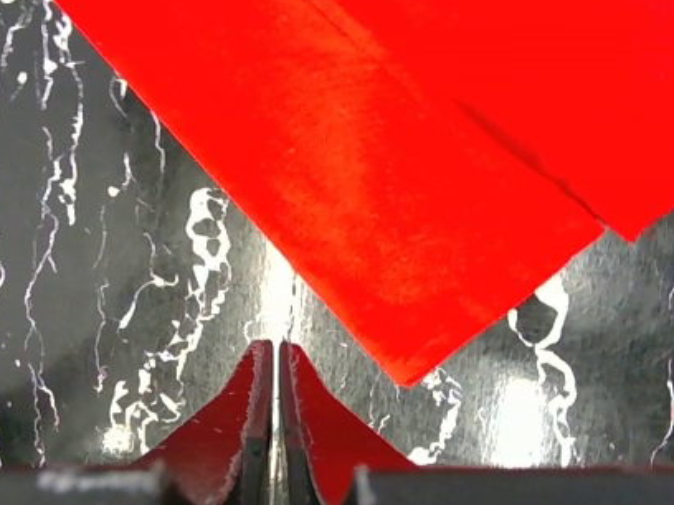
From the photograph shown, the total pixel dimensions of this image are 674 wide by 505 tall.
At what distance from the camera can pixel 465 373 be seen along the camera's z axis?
0.32 m

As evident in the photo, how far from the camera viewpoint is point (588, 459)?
0.31m

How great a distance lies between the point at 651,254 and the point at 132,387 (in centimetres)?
27.9

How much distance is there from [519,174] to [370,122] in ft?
0.24

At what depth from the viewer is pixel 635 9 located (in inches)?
11.09

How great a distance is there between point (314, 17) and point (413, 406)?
19.7 centimetres

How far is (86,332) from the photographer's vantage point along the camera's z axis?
14.76 inches

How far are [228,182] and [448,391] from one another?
0.15 metres

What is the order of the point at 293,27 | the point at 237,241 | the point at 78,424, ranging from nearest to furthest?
1. the point at 293,27
2. the point at 237,241
3. the point at 78,424

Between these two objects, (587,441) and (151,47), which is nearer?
(587,441)

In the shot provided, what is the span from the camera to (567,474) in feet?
0.11

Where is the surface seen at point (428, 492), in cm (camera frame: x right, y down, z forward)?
(0.6, 1.5, 3.9)

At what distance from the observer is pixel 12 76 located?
370mm

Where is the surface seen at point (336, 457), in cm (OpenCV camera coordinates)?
(0.0, 2.7, 8.4)

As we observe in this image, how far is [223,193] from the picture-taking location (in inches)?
13.46

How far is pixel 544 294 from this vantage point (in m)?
0.30

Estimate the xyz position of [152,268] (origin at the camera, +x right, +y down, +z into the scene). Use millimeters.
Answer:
(-104, 9, 358)

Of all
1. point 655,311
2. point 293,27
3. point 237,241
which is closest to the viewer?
point 655,311

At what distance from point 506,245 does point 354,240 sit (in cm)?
7.1

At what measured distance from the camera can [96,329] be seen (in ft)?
1.22

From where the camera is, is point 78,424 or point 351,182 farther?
point 78,424

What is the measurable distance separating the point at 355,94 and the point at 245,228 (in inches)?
3.51
